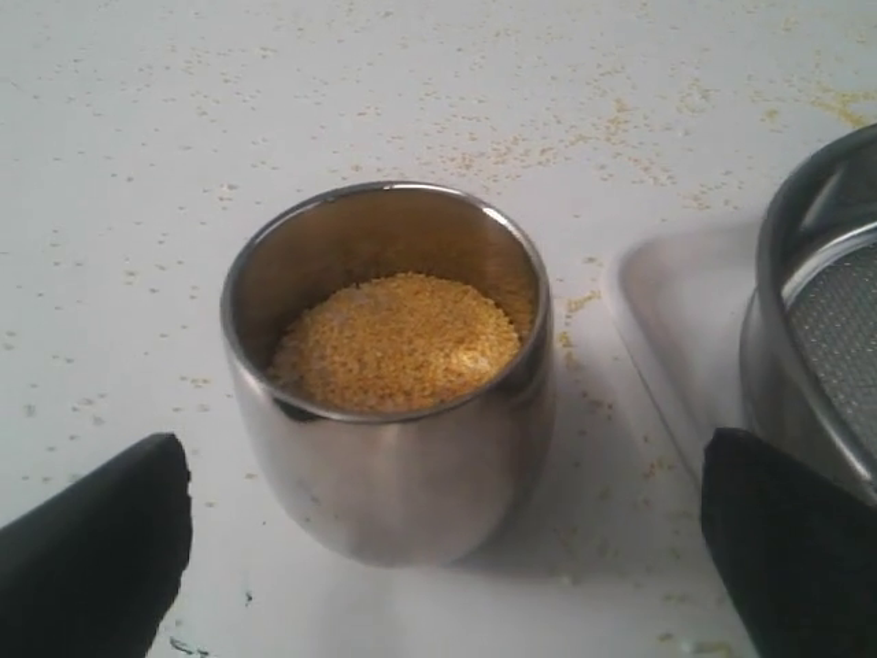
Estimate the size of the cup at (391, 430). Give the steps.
Real size ≈ 8.8 cm
Edges: (379, 182), (398, 565)
Size in the image = sqrt((398 - 379)^2 + (565 - 182)^2) = 383 px
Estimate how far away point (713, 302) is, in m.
0.229
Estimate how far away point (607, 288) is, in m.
0.228
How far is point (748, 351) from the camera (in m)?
0.200
